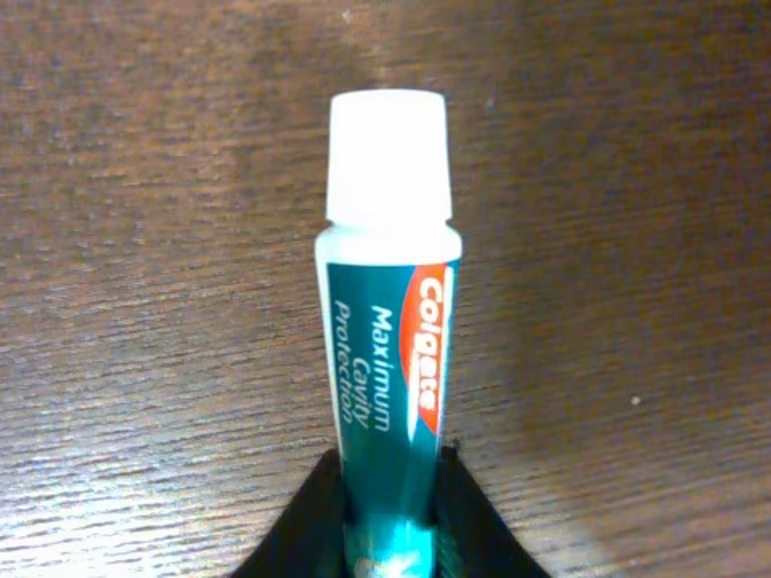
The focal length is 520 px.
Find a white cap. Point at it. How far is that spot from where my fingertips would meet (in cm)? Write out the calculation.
Where the fingertips would meet: at (389, 474), depth ≈ 9.5 cm
White cap: at (387, 122), depth ≈ 7.2 cm
Ahead = object depth − fingertip depth = 7.2 − 9.5 = -2.3 cm
Right of the fingertips ≈ 0.0 cm
Down from the fingertips ≈ -5.7 cm
Straight-line distance = √(ahead² + right² + down²) = √((-2.3)² + 0.0² + (-5.7)²) = 6.1 cm
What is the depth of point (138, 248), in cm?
9.1
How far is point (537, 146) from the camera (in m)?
0.092
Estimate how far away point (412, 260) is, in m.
0.072
